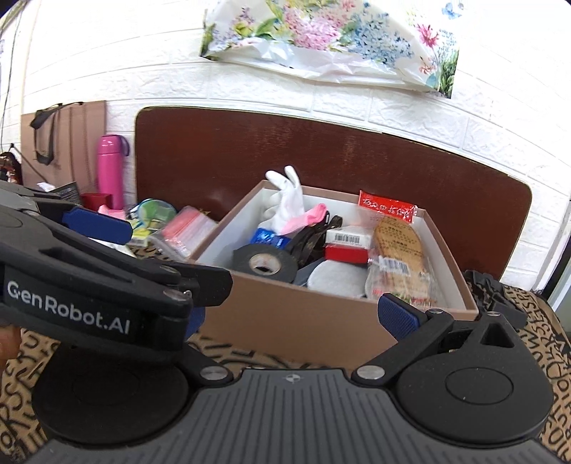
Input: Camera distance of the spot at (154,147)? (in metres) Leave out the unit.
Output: 0.491
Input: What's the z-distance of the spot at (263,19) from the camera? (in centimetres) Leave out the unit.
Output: 34.8
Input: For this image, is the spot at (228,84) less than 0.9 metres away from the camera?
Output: yep
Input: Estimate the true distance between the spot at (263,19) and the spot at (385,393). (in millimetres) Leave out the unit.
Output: 505
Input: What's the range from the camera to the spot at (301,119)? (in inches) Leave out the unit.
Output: 16.7
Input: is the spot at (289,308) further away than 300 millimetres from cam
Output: nope
